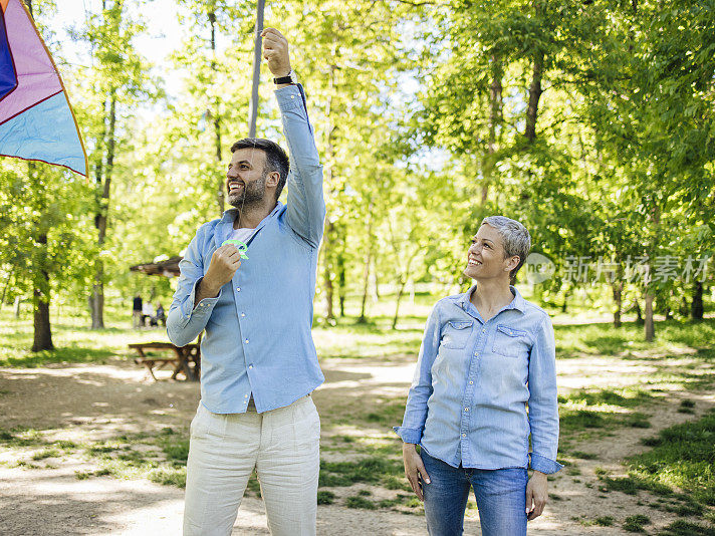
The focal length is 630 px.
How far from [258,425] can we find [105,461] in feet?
15.4

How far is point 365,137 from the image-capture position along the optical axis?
19.6m

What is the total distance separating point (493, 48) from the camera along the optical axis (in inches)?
323

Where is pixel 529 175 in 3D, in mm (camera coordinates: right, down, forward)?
(2407, -1299, 8841)

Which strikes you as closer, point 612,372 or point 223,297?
point 223,297

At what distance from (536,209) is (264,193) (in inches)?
251

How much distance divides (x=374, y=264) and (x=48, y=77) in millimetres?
34565

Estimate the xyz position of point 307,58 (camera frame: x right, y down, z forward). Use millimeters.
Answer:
(-1369, -5762, 17291)

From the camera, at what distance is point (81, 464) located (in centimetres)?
626

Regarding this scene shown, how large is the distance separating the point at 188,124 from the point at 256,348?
1828 centimetres

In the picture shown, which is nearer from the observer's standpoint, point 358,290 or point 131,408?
point 131,408

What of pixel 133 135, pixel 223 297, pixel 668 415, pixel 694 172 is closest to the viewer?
pixel 223 297

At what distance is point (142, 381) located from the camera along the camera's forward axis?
11883 mm

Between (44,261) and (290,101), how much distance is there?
11.1m

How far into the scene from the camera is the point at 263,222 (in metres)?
2.59

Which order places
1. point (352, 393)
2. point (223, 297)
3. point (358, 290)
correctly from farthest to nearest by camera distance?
point (358, 290) > point (352, 393) > point (223, 297)

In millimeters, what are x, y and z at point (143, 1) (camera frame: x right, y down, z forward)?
(-5778, -7185, 16854)

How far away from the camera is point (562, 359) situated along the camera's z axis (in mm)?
15631

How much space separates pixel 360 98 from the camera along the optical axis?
19.6 metres

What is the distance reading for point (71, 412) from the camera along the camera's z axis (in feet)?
29.6

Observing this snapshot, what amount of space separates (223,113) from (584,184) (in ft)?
36.4

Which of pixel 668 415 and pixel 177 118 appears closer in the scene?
pixel 668 415

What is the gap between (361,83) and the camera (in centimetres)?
1894
